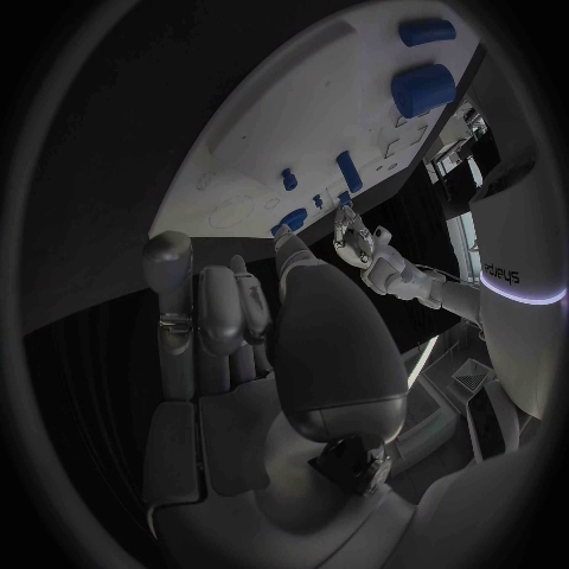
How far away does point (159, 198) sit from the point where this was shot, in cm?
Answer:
11.0 cm from the camera.
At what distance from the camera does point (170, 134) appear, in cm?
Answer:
The camera is 7.1 cm from point (170, 134).
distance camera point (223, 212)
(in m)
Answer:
Somewhere near 0.177 m.
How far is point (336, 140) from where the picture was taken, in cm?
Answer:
Close to 12.1 cm.
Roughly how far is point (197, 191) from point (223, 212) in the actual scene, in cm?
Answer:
Just about 5.4 cm.
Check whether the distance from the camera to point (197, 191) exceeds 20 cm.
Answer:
nope
